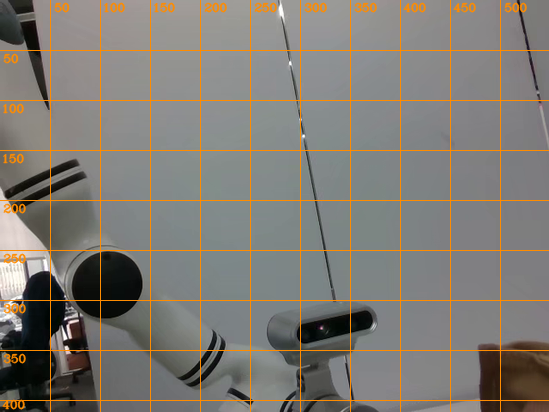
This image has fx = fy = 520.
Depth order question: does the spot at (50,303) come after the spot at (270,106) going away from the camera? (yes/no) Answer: Yes
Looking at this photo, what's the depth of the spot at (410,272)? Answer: 86.4 centimetres
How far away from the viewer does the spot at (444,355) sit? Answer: 85.9 centimetres
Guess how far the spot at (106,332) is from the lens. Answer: 80.6 centimetres
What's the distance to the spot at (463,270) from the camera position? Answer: 87.2 centimetres
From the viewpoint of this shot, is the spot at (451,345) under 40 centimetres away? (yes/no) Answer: No
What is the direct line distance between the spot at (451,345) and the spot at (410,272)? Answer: 13.6 centimetres
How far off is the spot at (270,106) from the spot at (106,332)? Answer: 44.3 centimetres
